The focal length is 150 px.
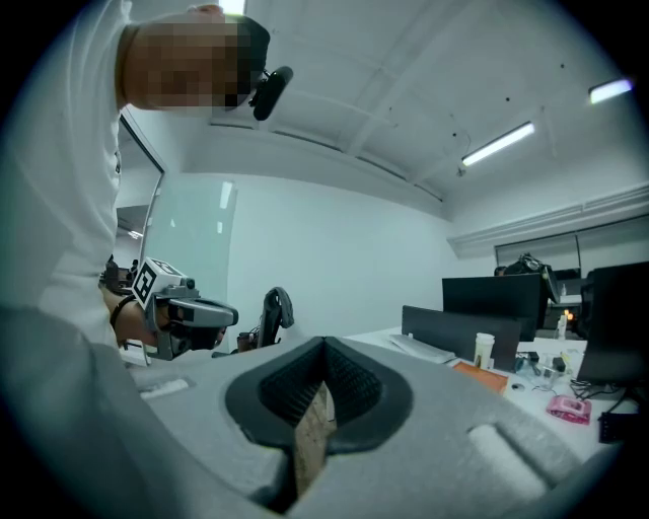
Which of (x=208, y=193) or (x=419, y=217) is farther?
(x=419, y=217)

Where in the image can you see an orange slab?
(486, 376)

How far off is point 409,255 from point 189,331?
2738 millimetres

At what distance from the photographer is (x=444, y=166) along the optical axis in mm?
2203

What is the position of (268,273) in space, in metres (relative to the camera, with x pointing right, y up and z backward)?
(-0.646, -0.139, -1.663)

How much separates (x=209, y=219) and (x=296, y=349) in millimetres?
1977

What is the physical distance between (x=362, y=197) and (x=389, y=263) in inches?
43.77

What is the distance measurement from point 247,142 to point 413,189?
329.3 cm

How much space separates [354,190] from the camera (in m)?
2.306

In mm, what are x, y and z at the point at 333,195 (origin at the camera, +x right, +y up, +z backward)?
(110, 948, -2096)

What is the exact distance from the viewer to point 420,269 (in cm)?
243.3

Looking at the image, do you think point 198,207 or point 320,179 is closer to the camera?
point 198,207

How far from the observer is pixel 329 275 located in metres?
1.881

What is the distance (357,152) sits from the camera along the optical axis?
2.328 metres

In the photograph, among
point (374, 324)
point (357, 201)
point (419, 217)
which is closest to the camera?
point (374, 324)

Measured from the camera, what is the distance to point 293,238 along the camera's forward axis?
181.0 centimetres

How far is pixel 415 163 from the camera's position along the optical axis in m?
2.564

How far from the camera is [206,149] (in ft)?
5.318
